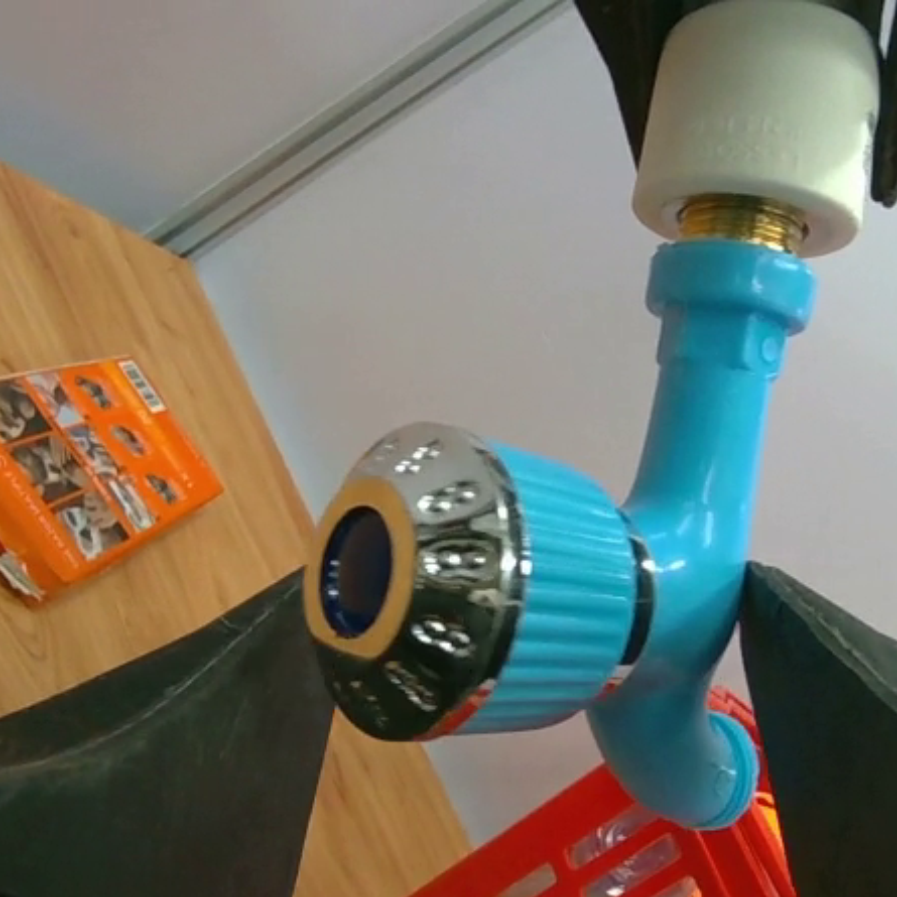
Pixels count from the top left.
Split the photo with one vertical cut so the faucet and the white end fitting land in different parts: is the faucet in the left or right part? left
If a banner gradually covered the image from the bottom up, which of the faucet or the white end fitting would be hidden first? the faucet
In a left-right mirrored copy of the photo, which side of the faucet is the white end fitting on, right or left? left
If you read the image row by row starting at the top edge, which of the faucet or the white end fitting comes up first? the white end fitting
